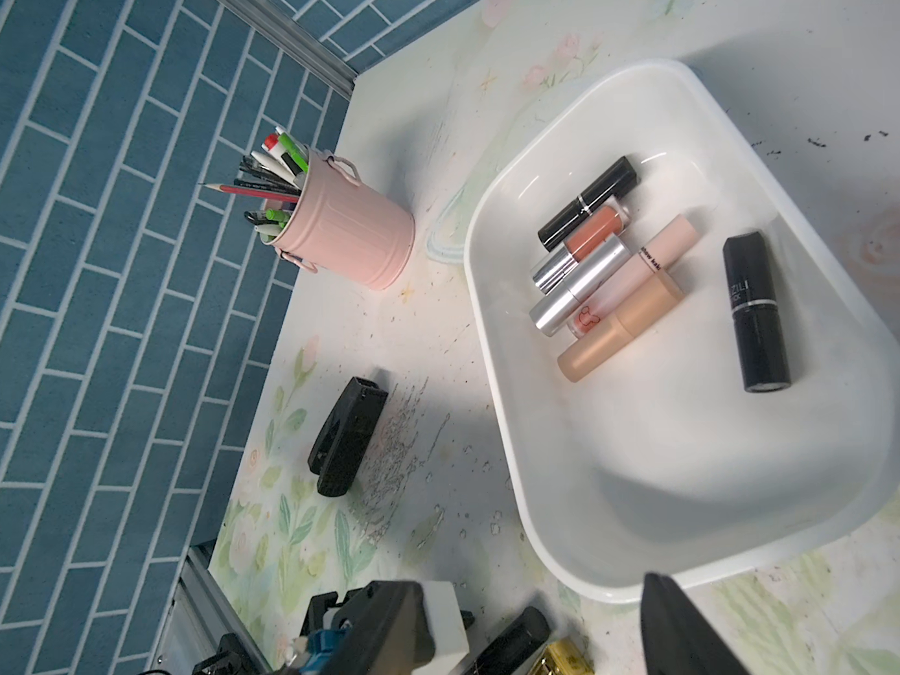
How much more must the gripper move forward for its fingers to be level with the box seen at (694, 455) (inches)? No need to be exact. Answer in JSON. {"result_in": 5}
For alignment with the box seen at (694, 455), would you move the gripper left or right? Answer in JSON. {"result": "right"}
